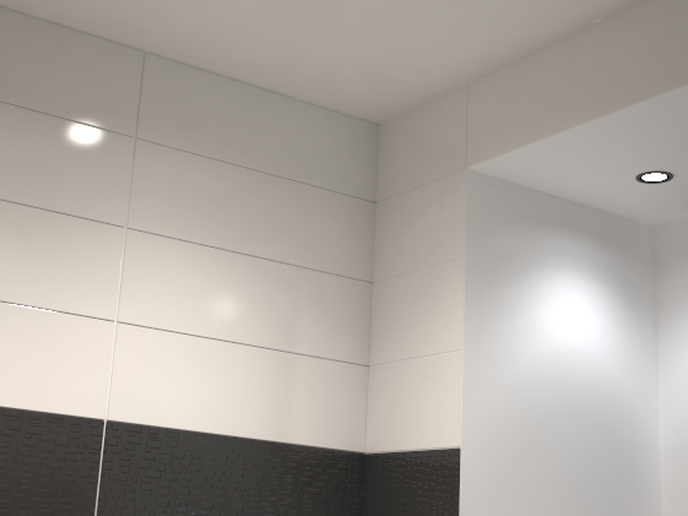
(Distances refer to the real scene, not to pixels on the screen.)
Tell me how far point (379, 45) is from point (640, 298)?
1.26 metres

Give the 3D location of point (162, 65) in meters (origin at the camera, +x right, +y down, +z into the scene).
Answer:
(-0.56, -0.59, 3.30)

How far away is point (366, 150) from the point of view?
371cm

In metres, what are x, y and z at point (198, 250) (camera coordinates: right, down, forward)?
(-0.44, -0.02, 3.25)

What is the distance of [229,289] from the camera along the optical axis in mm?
3291

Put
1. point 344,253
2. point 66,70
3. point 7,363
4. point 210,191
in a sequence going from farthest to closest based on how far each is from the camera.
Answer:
point 344,253, point 210,191, point 66,70, point 7,363

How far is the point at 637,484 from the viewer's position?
3.51 metres

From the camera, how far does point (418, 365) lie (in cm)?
333

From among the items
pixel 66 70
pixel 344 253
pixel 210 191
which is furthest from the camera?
pixel 344 253

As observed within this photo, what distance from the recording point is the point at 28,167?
118 inches

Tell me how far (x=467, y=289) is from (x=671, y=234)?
895 millimetres

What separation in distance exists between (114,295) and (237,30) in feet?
2.76

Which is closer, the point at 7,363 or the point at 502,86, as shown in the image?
the point at 7,363

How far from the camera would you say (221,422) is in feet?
10.5

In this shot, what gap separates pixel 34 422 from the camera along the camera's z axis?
9.39 feet

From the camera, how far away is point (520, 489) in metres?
3.22

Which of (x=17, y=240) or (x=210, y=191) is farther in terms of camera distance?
(x=210, y=191)

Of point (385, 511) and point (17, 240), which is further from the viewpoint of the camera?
point (385, 511)

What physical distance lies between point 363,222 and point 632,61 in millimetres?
1104

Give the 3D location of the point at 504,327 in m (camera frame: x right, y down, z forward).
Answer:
(0.48, 0.21, 3.30)

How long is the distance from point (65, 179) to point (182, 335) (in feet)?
1.85

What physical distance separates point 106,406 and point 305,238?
0.88 m

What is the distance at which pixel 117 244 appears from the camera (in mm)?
3099
